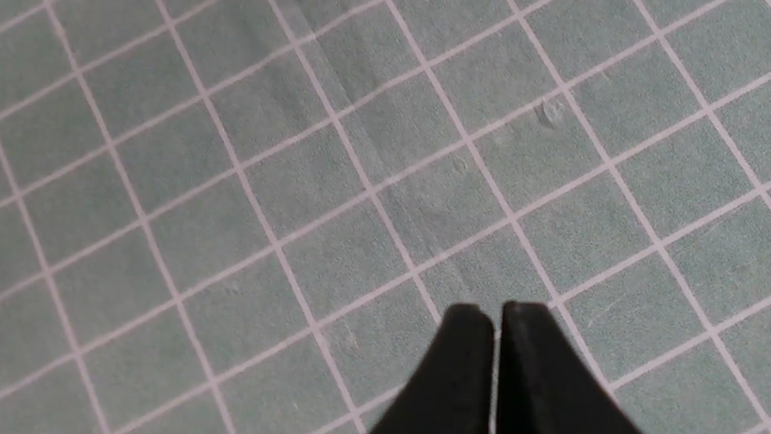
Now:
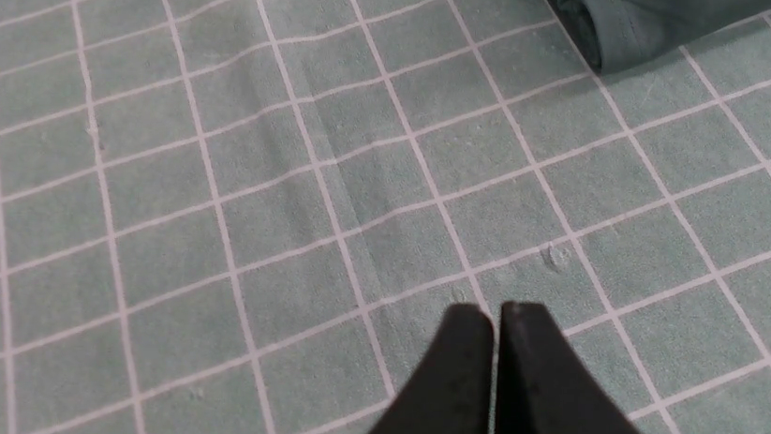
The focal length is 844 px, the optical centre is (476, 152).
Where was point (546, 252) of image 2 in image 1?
[540, 108]
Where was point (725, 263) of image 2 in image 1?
[716, 97]
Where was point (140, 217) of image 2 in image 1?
[133, 120]
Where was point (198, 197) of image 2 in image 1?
[184, 92]
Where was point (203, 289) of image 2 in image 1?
[214, 188]
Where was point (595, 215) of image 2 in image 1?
[584, 61]
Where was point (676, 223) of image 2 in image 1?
[667, 60]
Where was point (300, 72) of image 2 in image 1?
out of view
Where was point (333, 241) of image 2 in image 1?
[328, 123]
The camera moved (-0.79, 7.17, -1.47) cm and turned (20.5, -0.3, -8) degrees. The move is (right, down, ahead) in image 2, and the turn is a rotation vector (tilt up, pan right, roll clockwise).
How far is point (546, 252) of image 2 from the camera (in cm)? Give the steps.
Same point in image 1: (540, 108)
Lens distortion: small
With the camera's turn undone = (540, 108) rotated by (-20.5, 0.3, 8) degrees = (532, 428)
Shift in y = 428 - 252 = 176 px
Pixels from centre = 428 - 152 = 276 px
Depth = (focal length * move down - pixels from centre * move ahead) / shift = (844 * 7.17 - 276 * (-1.47)) / 176 = (6051.48 - (-405.72)) / 176 = 6457.2 / 176 = 36.7 cm
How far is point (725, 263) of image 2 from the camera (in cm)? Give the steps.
Same point in image 1: (716, 97)
Lens distortion: small
With the camera's turn undone = (716, 97) rotated by (-20.5, 0.3, 8) degrees = (716, 443)
Shift in y = 443 - 263 = 180 px
Pixels from centre = 443 - 152 = 291 px
Depth = (focal length * move down - pixels from centre * move ahead) / shift = (844 * 7.17 - 291 * (-1.47)) / 180 = (6051.48 - (-427.77)) / 180 = 6479.25 / 180 = 36.0 cm
